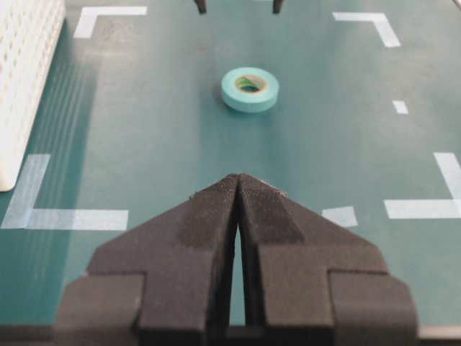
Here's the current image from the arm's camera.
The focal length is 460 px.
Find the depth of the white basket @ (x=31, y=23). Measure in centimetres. approx. 36.9 cm
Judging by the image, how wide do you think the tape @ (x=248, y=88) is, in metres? approx. 0.050 m
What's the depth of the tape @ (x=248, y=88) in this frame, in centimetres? approx. 42.1 cm
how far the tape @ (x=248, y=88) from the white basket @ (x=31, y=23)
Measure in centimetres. approx. 19.1 cm
